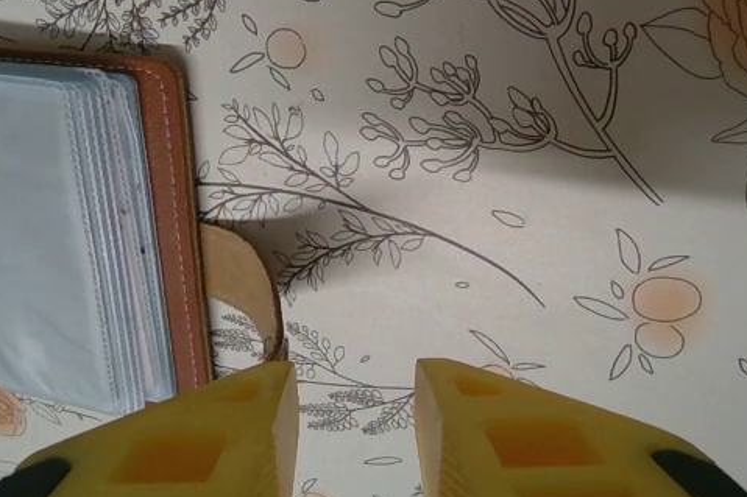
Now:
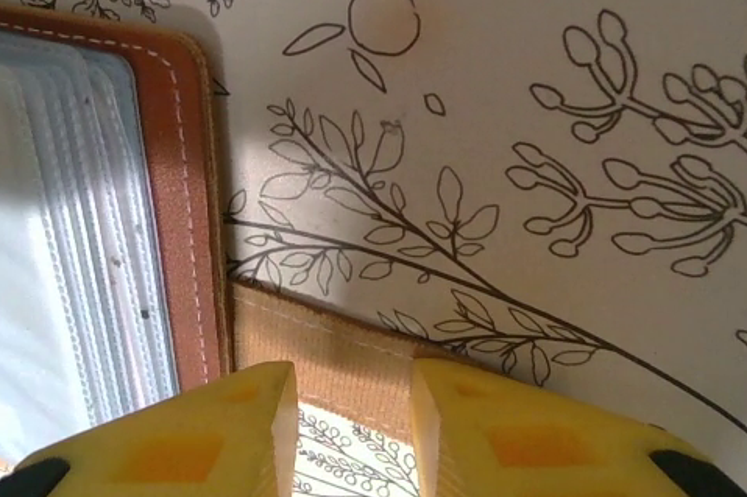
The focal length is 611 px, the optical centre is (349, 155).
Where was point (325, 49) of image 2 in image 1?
[254, 67]
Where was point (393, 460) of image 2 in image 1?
[315, 345]
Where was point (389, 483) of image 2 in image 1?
[314, 365]
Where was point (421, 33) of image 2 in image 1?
[307, 54]
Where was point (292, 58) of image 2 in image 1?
[235, 74]
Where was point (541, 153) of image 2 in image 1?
[377, 117]
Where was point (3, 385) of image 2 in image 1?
[35, 324]
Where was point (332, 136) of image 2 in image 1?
[261, 119]
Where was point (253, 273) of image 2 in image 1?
[215, 217]
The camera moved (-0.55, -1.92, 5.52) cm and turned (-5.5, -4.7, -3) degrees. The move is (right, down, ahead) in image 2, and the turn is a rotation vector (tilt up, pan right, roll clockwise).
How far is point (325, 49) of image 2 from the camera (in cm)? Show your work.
In image 1: (254, 67)
Lens distortion: small
With the camera's turn undone = (254, 67) rotated by (5.5, 4.7, 3) degrees = (310, 4)
Disparity in y = 4 − 49 = -45 px
Pixels from centre = 4 − 155 = -151 px
Depth = (focal length × move down − pixels from centre × move ahead) ÷ disparity = (611 × (-1.92) − (-151) × 5.52) ÷ (-45) = (-1173.12 − (-833.52)) ÷ (-45) = -339.6 ÷ (-45) = 7.5 cm
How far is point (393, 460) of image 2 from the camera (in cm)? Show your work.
In image 1: (315, 345)
Lens distortion: small
With the camera's turn undone = (315, 345) rotated by (5.5, 4.7, 3) degrees = (357, 281)
Disparity in y = 281 − 460 = -179 px
Pixels from centre = 281 − 155 = 126 px
Depth = (focal length × move down − pixels from centre × move ahead) ÷ disparity = (611 × (-1.92) − 126 × 5.52) ÷ (-179) = (-1173.12 − 695.52) ÷ (-179) = -1868.64 ÷ (-179) = 10.4 cm
